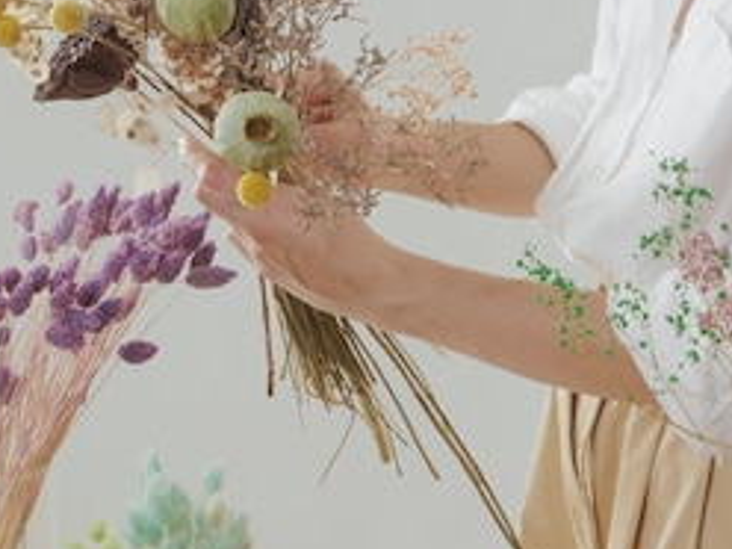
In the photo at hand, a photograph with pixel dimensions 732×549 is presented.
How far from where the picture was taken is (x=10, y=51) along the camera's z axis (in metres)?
2.09

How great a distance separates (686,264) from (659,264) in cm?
61

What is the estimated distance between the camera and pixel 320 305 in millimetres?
2254

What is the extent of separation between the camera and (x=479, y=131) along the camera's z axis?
102 inches

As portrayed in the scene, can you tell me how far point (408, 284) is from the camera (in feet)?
7.36

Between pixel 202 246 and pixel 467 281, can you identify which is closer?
pixel 202 246

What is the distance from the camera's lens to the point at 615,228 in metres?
2.30

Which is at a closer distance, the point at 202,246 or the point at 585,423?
the point at 202,246

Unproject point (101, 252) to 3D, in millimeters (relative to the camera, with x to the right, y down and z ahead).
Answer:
(-291, -24, 2650)

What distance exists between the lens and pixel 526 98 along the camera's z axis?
2.69m

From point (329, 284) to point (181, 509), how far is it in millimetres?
477

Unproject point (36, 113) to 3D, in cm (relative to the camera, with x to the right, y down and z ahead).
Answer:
(-52, -26, 383)

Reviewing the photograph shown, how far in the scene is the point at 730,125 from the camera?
2.13 metres

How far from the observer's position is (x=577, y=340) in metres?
2.20

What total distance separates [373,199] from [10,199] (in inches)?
76.5

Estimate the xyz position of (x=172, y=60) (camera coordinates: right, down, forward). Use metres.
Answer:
(-0.16, -0.18, 2.03)

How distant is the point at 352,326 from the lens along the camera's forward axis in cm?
243

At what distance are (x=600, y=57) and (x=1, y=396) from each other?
981mm

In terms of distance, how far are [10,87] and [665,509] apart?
1.77 meters

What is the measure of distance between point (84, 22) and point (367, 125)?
0.87 feet
